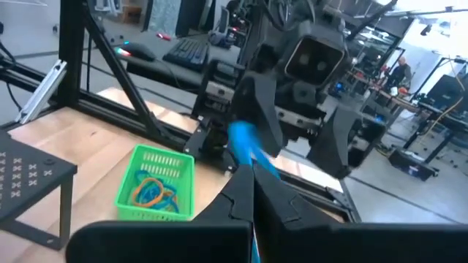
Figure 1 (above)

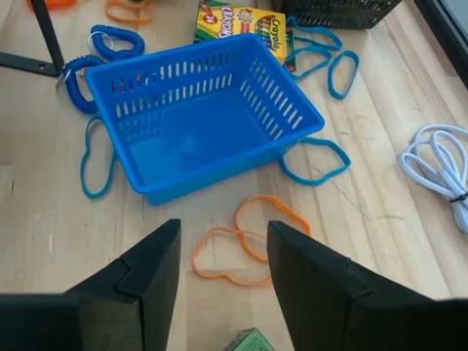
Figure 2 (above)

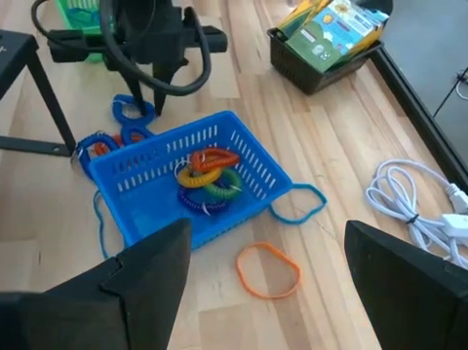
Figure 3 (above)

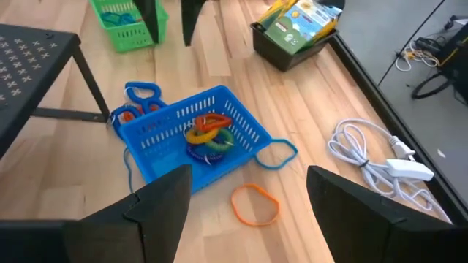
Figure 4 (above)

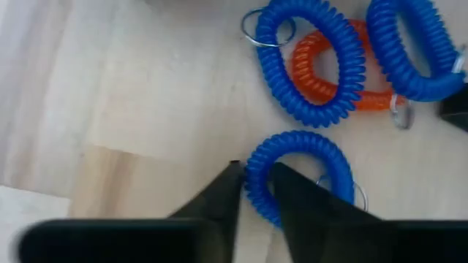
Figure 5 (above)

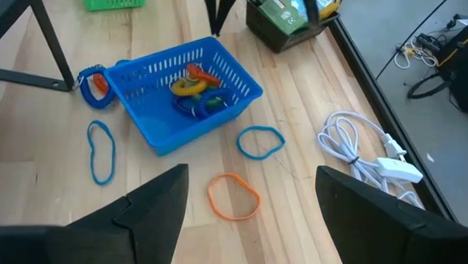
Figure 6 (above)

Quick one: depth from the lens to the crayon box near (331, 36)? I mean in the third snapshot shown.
about 42.0 centimeters
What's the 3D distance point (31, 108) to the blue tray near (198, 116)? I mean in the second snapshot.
about 14.9 centimeters
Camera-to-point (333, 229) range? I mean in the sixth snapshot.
about 9.2 centimeters
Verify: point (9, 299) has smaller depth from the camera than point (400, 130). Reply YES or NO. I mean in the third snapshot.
YES
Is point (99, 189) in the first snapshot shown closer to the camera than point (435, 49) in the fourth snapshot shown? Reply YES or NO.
YES
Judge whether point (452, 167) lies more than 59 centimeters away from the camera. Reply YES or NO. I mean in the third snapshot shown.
NO
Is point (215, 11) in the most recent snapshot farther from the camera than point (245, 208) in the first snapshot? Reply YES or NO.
YES
